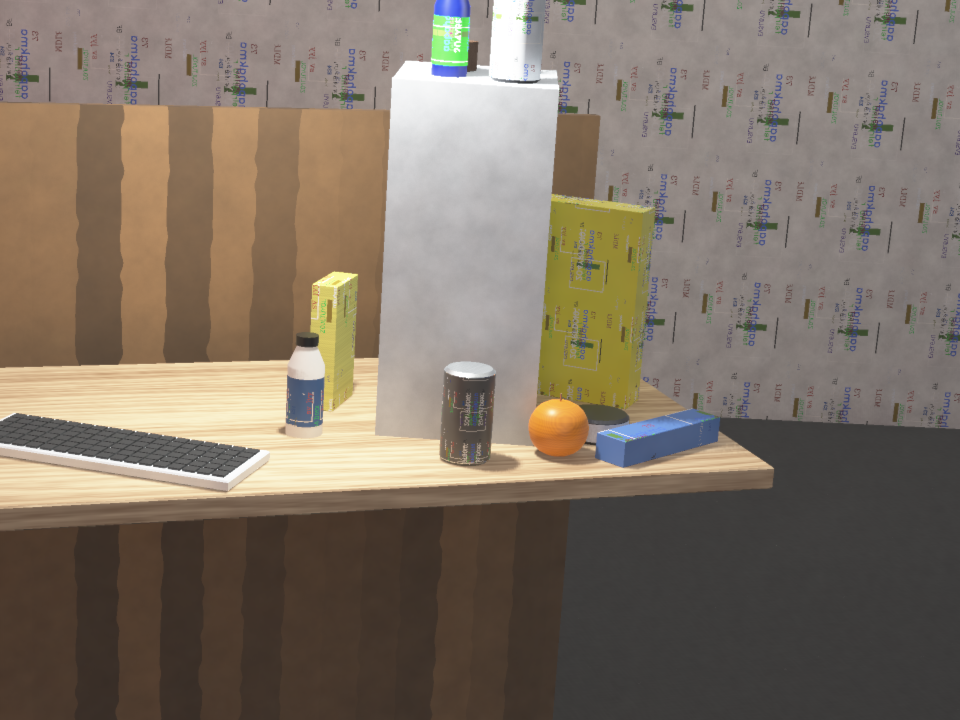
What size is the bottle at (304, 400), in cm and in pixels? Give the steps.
Actual size ≈ 13.9 cm
Endpoints: (303, 437), (307, 332)
Size in the image = √((307 − 303)² + (437 − 332)²) = 105 px
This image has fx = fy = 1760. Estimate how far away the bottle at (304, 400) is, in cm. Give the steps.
Distance = focal length × actual size ÷ size in the image = 1760 × 13.9 ÷ 105 = 233.0 cm
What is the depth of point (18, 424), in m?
2.23
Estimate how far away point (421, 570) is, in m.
2.96
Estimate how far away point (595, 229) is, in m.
2.49
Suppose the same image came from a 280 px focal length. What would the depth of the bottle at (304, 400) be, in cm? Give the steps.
Distance = focal length × actual size ÷ size in the image = 280 × 13.9 ÷ 105 = 37.1 cm
